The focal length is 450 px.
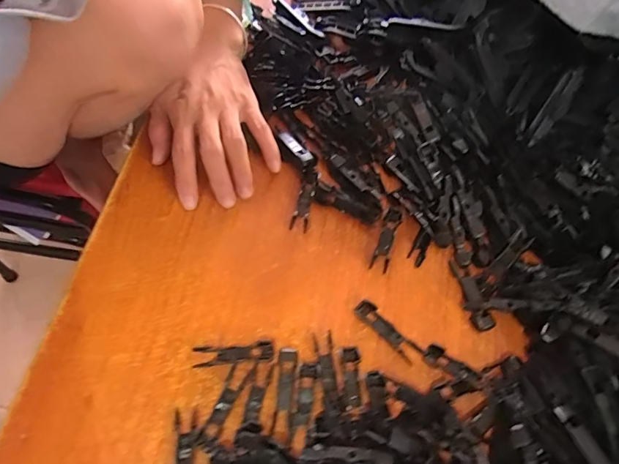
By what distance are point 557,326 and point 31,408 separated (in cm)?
35.9

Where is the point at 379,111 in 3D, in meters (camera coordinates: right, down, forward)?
(0.061, -0.106, 0.397)

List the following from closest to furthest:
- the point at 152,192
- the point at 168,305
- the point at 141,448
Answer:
the point at 141,448 → the point at 168,305 → the point at 152,192

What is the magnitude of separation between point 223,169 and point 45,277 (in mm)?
794

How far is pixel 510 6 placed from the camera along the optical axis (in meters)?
0.383

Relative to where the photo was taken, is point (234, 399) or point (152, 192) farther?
point (152, 192)

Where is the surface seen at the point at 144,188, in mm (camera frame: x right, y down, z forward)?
(-133, -35, 364)

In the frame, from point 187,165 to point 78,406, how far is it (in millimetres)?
184

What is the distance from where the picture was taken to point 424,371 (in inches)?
12.52

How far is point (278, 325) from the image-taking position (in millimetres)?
325

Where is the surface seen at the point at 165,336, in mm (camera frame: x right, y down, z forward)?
(-102, 74, 318)

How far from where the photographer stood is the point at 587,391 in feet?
0.931

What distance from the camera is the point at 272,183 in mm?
375

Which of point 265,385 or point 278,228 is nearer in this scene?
point 265,385

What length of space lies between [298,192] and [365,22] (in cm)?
18.0

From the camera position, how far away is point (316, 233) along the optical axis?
1.179ft

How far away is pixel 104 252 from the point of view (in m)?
0.340

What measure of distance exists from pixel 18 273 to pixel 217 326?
802 mm

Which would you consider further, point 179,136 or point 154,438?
point 179,136

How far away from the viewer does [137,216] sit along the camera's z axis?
0.355 m

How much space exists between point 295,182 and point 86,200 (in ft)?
1.122

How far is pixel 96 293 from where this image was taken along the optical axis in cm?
32.6

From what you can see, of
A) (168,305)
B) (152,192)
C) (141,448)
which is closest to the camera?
(141,448)
